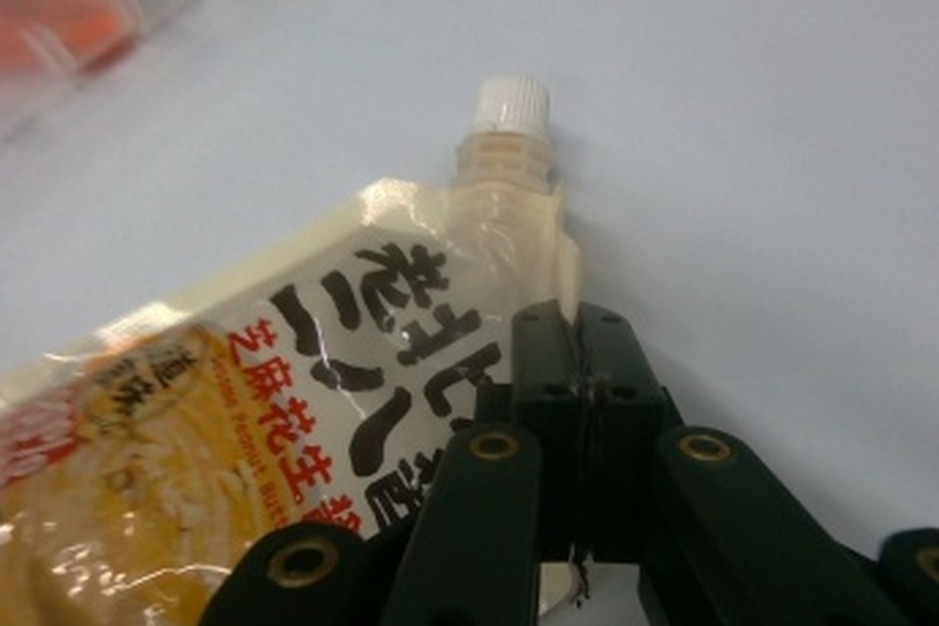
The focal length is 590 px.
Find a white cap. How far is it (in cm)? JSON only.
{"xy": [513, 112], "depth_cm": 13.1}
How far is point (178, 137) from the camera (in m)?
0.163
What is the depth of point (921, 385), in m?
0.115
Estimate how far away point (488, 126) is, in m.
0.131
